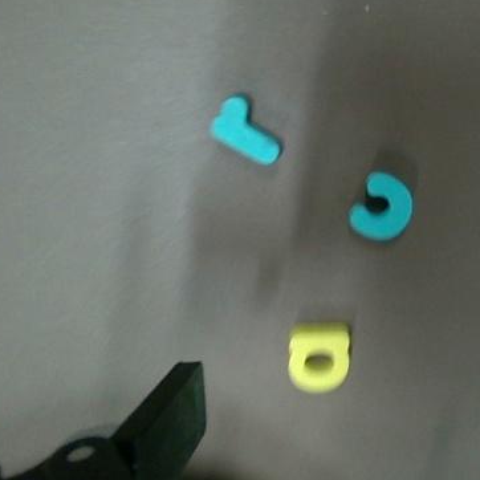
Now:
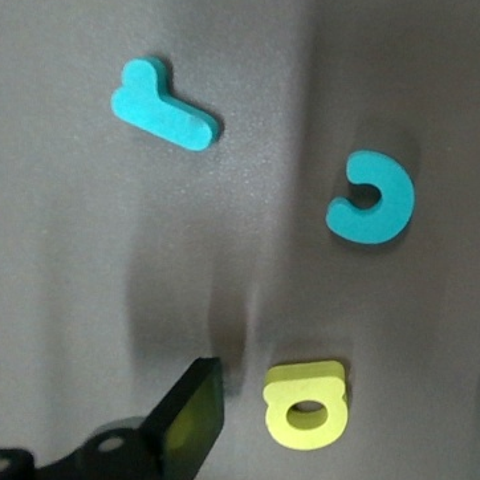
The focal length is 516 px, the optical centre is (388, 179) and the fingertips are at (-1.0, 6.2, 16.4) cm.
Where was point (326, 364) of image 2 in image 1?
[336, 326]
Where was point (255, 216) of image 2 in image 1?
[297, 213]
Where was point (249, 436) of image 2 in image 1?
[274, 379]
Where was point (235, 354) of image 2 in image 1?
[269, 313]
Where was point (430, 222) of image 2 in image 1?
[421, 226]
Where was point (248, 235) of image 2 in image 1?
[290, 227]
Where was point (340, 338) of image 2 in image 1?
[348, 306]
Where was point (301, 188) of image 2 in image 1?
[332, 194]
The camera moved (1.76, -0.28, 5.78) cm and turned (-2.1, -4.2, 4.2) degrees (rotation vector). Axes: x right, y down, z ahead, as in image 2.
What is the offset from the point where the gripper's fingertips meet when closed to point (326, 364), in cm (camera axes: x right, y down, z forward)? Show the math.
In image 1: (336, 326)
Lens distortion: small
Corrected for the turn = (336, 326) rotated by (2.1, 4.2, -4.2) degrees = (384, 307)
Parallax in x = 384 - 326 = 58 px
Pixels from centre = 384 - 388 = -4 px
Depth = (focal length · move right - pixels from centre · move ahead) / parallax = (516 · 1.76 - (-4) · 5.78) / 58 = (908.16 - (-23.12)) / 58 = 931.28 / 58 = 16.1 cm
Right of the camera = (x - centre x) · depth / focal length = (326 - 388) · 16.1 / 516 = -1.9 cm
Down from the camera = (y - centre y) · depth / focal length = (364 - 179) · 16.1 / 516 = 5.8 cm
From the fingertips = (right, down, depth) - fingertips = (-1.9, 5.8, 16.1) - (-1.0, 6.2, 16.4) = (-0.9, -0.4, -0.3) cm
Between the fingers? yes
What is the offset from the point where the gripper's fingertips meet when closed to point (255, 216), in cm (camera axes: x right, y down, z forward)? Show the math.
In image 1: (297, 213)
Lens distortion: small
Corrected for the turn = (297, 213) rotated by (2.1, 4.2, -4.2) degrees = (338, 199)
Parallax in x = 338 - 255 = 83 px
Pixels from centre = 338 - 388 = -50 px
Depth = (focal length · move right - pixels from centre · move ahead) / parallax = (516 · 1.76 - (-50) · 5.78) / 83 = (908.16 - (-289)) / 83 = 1197.16 / 83 = 14.4 cm
Right of the camera = (x - centre x) · depth / focal length = (255 - 388) · 14.4 / 516 = -3.7 cm
Down from the camera = (y - centre y) · depth / focal length = (216 - 179) · 14.4 / 516 = 1.0 cm
From the fingertips = (right, down, depth) - fingertips = (-3.7, 1.0, 14.4) - (-1.0, 6.2, 16.4) = (-2.7, -5.2, -2.0) cm
Between the fingers? no
